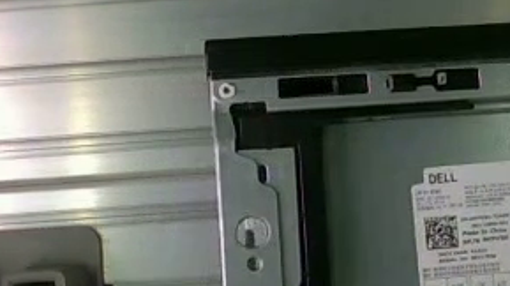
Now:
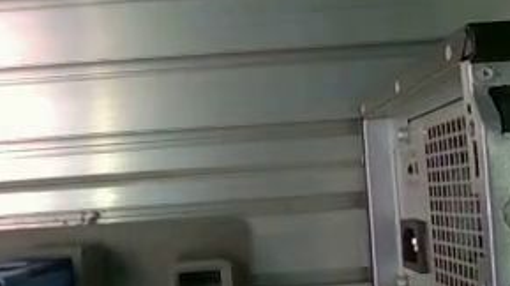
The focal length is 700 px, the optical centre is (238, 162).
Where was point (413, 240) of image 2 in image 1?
hidden
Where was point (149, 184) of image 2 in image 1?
[4, 193]
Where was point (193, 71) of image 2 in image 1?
[49, 81]
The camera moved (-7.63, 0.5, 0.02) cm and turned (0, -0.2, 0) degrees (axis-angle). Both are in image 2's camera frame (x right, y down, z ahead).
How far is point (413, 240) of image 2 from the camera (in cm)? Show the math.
Same point in image 1: hidden, so can't triangulate
Depth by eye ~ 33.2 cm
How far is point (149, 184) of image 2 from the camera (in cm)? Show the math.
Same point in image 1: (4, 193)
Lens distortion: small
Without the rotation = (4, 193) rotated by (0, 0.2, 0) degrees = (7, 193)
Disparity in x = 7 - 149 = -142 px
Pixels from centre = 7 - 238 = -231 px
Depth = (focal length * move right - pixels from centre * move ahead) / disparity = (700 * (-7.63) - (-231) * 0.02) / (-142) = (-5341 - (-4.62)) / (-142) = -5336.38 / (-142) = 37.6 cm
